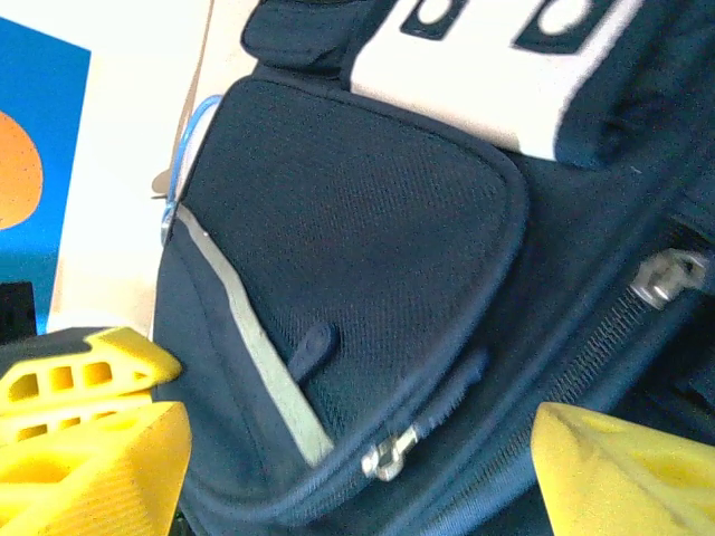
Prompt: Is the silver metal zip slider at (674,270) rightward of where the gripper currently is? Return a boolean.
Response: True

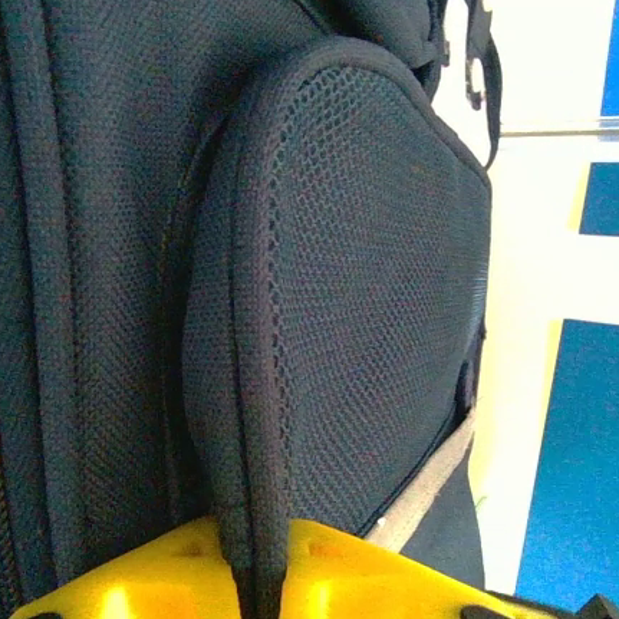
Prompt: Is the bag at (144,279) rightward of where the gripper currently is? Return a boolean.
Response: False

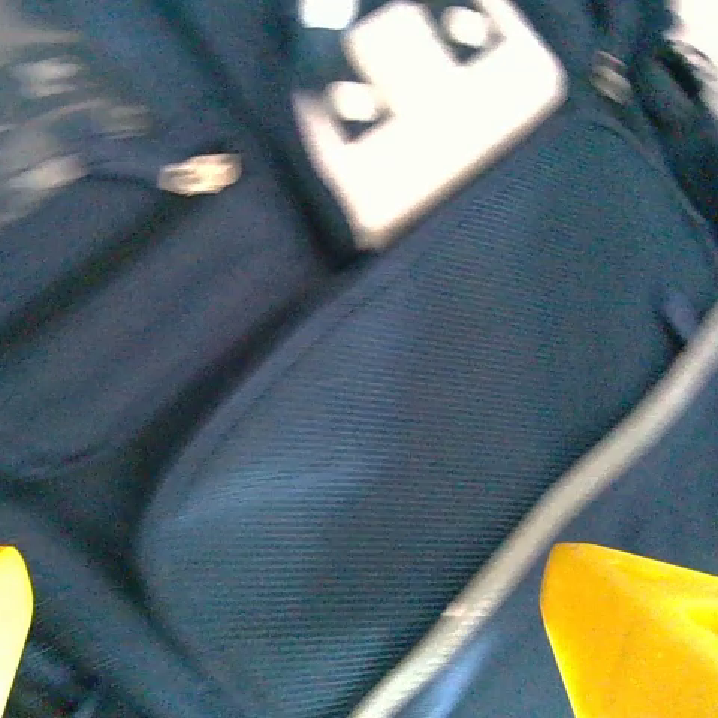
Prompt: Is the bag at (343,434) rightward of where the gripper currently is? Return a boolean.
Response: True

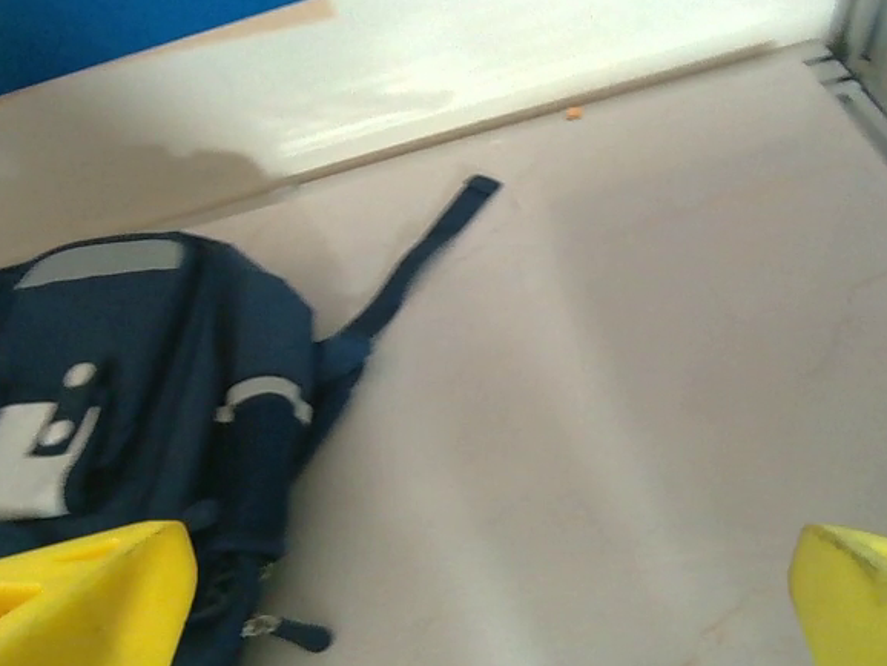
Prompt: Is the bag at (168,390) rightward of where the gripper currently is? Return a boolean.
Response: False

